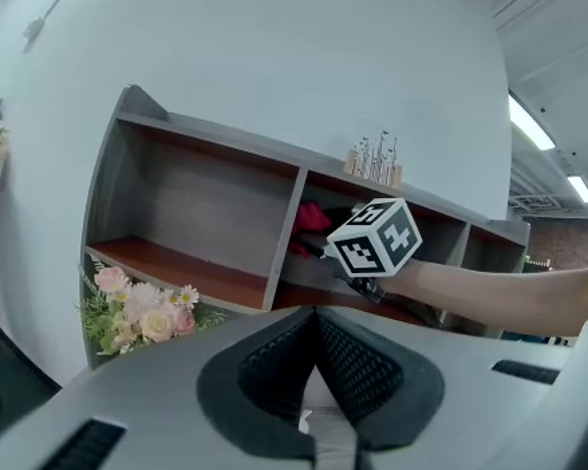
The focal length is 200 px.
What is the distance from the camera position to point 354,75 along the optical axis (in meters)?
0.368

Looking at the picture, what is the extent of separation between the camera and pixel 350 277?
27.9 centimetres

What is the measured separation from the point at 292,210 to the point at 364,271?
4.78 inches

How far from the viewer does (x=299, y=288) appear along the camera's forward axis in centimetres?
39.9

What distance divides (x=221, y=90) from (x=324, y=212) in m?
0.343

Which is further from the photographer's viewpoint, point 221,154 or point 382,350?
point 221,154

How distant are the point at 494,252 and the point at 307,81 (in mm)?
662

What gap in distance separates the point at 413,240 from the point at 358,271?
0.254ft

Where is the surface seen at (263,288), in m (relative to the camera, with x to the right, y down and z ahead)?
(-0.053, 0.093, 0.349)

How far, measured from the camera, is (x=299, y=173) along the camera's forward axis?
10.27 inches

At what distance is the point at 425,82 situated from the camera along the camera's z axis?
0.375 metres

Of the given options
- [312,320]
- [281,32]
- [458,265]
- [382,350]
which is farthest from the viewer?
[281,32]

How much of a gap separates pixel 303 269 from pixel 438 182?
38.9cm

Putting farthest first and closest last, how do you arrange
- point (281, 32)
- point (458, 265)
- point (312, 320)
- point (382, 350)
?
point (281, 32) > point (458, 265) > point (312, 320) > point (382, 350)

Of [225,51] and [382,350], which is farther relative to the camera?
[225,51]

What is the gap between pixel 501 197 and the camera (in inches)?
16.88

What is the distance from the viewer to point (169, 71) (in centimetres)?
34.7

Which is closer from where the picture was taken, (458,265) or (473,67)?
(458,265)

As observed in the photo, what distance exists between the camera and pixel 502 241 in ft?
1.128

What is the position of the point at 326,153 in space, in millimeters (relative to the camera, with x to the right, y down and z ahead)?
(64, -167, 386)

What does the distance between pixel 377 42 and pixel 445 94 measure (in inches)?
9.54

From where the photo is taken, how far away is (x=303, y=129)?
379mm

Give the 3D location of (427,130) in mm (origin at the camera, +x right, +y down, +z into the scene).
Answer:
(331, -256, 392)
